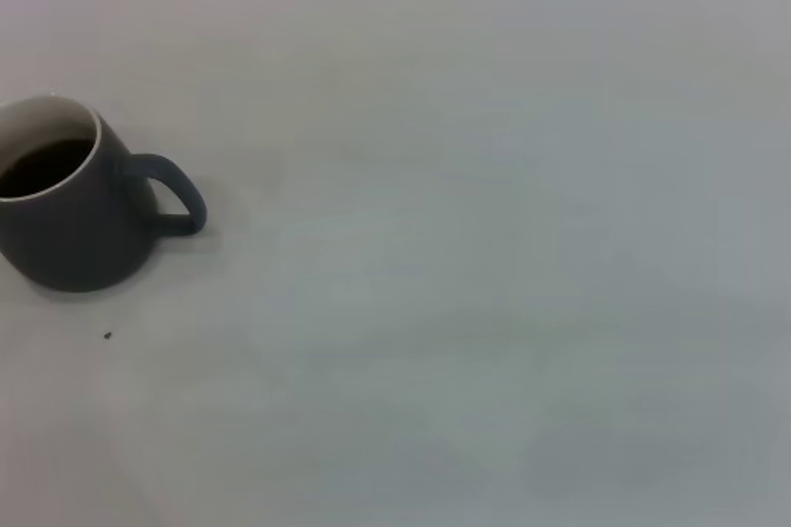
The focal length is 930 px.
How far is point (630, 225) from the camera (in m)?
0.590
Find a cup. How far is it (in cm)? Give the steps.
Position in the image: (68, 216)
Edges: (103, 119), (103, 288)
Size in pixels = 288 - 119 = 169 px
Actual size: about 10.3 cm
Depth = focal length * actual size / size in pixels = 930 * 10.3 / 169 = 56.7 cm
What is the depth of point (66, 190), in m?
0.514
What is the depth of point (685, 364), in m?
0.539
